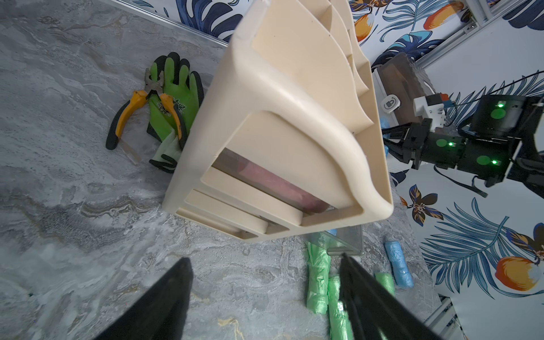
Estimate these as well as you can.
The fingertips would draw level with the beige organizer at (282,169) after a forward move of 5.8 centimetres.
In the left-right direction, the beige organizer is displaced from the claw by 1.0 centimetres right.
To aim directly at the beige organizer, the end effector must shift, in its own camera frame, up.
